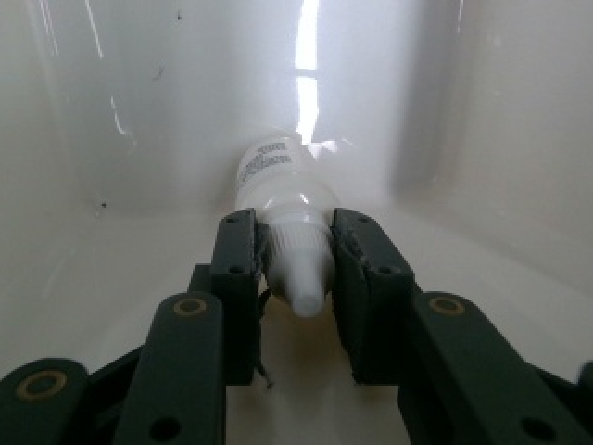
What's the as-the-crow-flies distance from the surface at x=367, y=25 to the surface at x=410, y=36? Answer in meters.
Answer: 0.017 meters
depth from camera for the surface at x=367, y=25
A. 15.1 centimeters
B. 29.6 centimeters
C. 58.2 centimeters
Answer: A. 15.1 centimeters
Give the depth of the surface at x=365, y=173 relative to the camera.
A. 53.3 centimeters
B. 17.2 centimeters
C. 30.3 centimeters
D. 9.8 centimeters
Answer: B. 17.2 centimeters
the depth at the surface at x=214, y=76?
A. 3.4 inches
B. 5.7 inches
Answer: B. 5.7 inches
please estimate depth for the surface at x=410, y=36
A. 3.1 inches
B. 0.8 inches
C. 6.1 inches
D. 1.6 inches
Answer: C. 6.1 inches
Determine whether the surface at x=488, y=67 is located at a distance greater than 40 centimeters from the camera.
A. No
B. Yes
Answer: A. No
